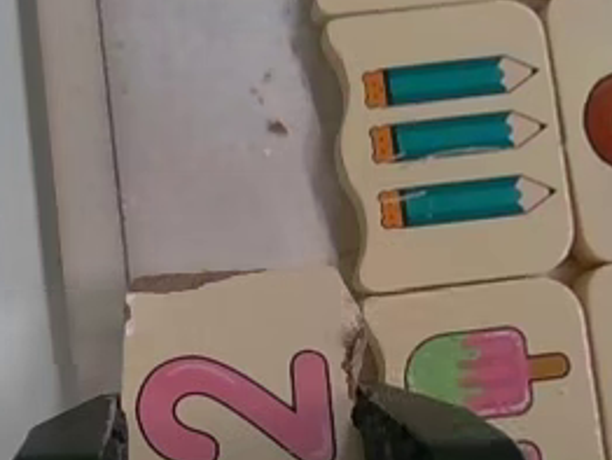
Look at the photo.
Find the real distance, not the image one, between the spot at (379, 409) and the spot at (419, 274). Answer in cm.
Somewhere around 2.9 centimeters.
Say which is more distant from the camera: the spot at (526, 255) or the spot at (379, 409).
The spot at (526, 255), I'd say.
What's the depth to the spot at (150, 215), in cm?
11.9 centimeters, roughly.
